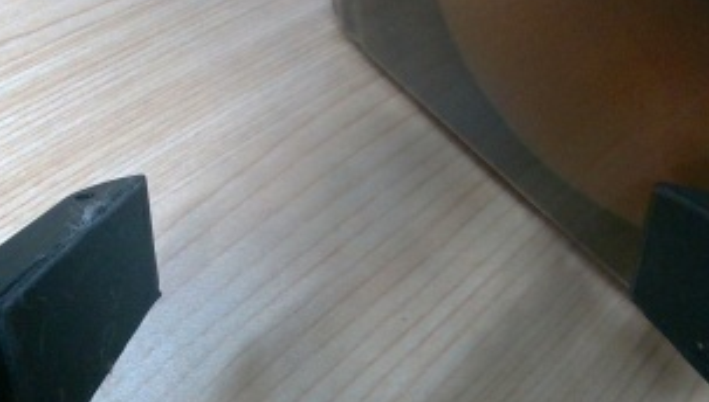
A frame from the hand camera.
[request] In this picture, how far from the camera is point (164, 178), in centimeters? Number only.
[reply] 14.5
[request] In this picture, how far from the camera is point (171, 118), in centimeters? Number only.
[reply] 15.5
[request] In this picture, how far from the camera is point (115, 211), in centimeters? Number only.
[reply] 7.7
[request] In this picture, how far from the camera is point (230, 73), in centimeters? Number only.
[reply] 16.4
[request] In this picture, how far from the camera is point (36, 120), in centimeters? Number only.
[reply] 15.4
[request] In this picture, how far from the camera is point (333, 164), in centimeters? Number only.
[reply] 14.9
